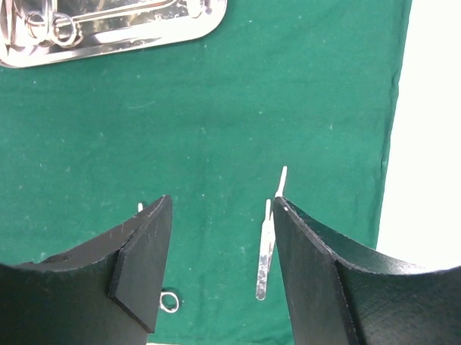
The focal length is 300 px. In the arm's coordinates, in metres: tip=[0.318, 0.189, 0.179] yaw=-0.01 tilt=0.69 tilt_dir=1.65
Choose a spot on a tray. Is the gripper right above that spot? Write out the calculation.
Tray: pixel (106, 27)
Spot straight below the gripper: (235, 156)
Gap right in the picture ≈ -0.125 m
Gap up in the picture ≈ 0.126 m
Picture right, in the arm's axes = (cos(yaw), sin(yaw)) = (cos(-0.01), sin(-0.01)) = (1.000, -0.010)
Picture up, in the arm's axes = (-sin(yaw), cos(yaw)) = (0.010, 1.000)
Move = gap right × picture right + gap up × picture up = -0.125 × (1.000, -0.010) + 0.126 × (0.010, 1.000) = (-0.124, 0.127) m
New position = tip + move = (0.318, 0.189) + (-0.124, 0.127) = (0.194, 0.316) m
Distance to move = √((-0.124)² + 0.127²) = 0.177 m
Lined up (within 0.02 m)? 0.177 ≥ 0.02, so no
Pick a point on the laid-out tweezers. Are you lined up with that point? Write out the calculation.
Laid-out tweezers: pixel (264, 247)
Spot straight below the gripper: (235, 156)
Gap right in the picture ≈ 0.032 m
Gap up in the picture ≈ -0.103 m
Picture right, in the arm's axes = (cos(yaw), sin(yaw)) = (cos(-0.01), sin(-0.01)) = (1.000, -0.010)
Picture up, in the arm's axes = (-sin(yaw), cos(yaw)) = (0.010, 1.000)
Move = gap right × picture right + gap up × picture up = 0.032 × (1.000, -0.010) + (-0.103) × (0.010, 1.000) = (0.031, -0.103) m
New position = tip + move = (0.318, 0.189) + (0.031, -0.103) = (0.349, 0.086) m
Distance to move = √(0.031² + (-0.103)²) = 0.108 m
Lined up (within 0.02 m)? 0.108 ≥ 0.02, so no
